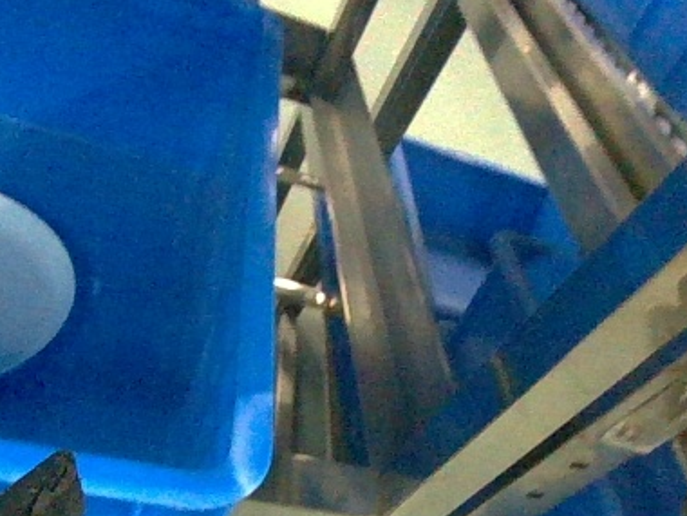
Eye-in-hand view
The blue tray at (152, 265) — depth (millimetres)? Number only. 553
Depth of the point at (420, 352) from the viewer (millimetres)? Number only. 587
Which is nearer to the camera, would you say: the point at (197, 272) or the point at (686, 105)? point at (197, 272)
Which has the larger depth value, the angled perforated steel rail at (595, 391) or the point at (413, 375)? point at (413, 375)
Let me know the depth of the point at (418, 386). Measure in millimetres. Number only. 560
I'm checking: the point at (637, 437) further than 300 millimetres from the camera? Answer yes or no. yes
